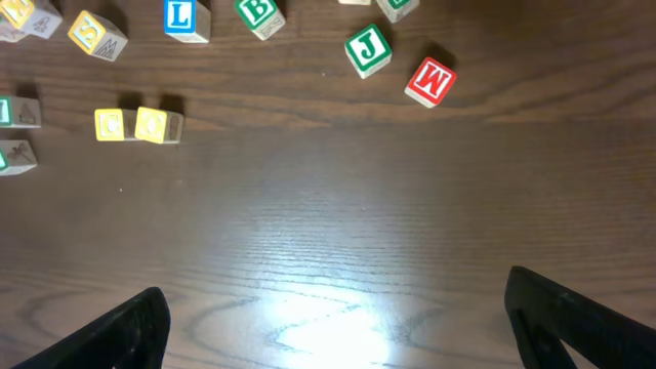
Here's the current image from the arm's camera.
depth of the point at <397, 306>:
33.3 cm
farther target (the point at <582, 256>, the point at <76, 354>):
the point at <582, 256>
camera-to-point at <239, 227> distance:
34.6 cm
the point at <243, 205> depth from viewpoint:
34.2 cm
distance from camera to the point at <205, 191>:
34.6 cm
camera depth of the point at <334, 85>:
31.5 cm
